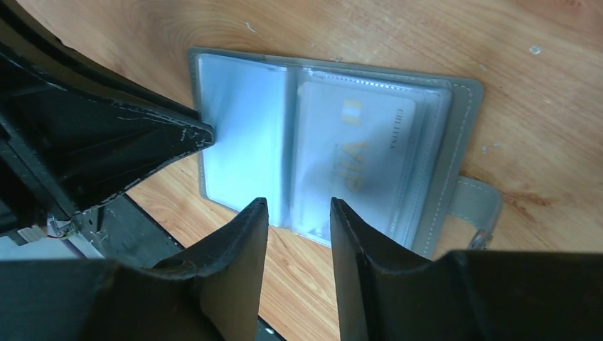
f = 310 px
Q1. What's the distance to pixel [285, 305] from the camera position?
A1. Maybe 23.3 centimetres.

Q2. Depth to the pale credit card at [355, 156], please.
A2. Roughly 14.8 centimetres from the viewpoint.

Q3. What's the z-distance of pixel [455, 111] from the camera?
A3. Looks like 12.6 centimetres.

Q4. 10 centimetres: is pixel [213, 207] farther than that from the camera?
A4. yes

